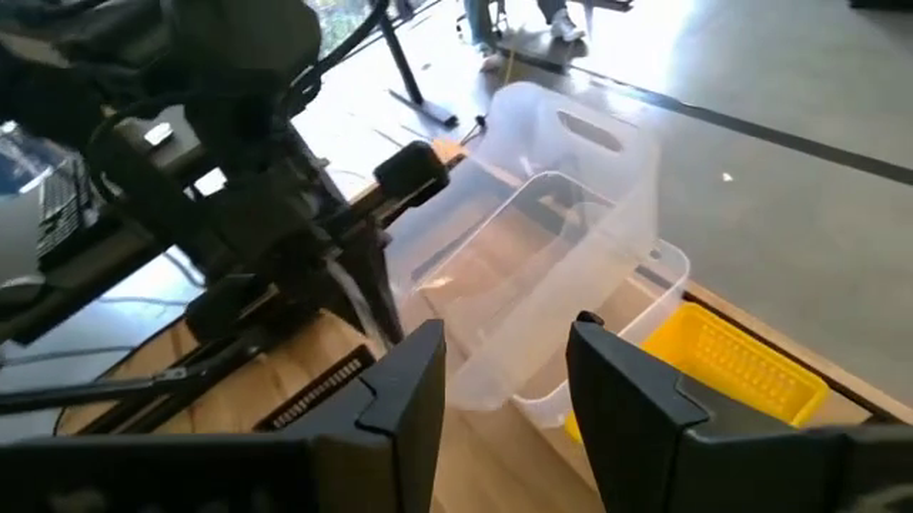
Q1. Is the gripper more to the left than the yellow basket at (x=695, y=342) is? Return a boolean.
A1. true

Q2. What is the depth gap between the gripper fingertips and the yellow basket, along the approach direction only?
A2. about 0.282 m

Q3. Find the gripper-frame vertical offset from the pointing axis to the yellow basket.
A3. down: 0.170 m

